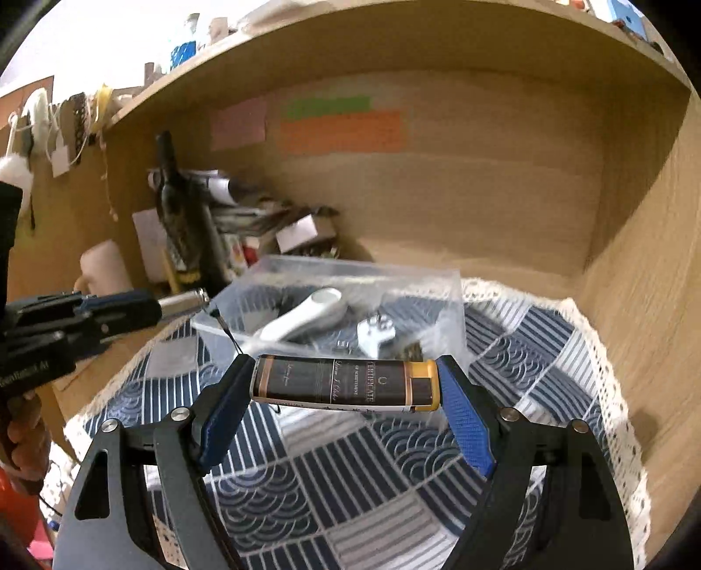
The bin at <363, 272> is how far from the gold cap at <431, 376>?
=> 261 mm
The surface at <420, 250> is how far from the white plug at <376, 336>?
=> 201 mm
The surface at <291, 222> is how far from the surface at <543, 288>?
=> 423 mm
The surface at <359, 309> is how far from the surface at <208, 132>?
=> 469 mm
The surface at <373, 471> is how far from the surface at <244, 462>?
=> 109 mm
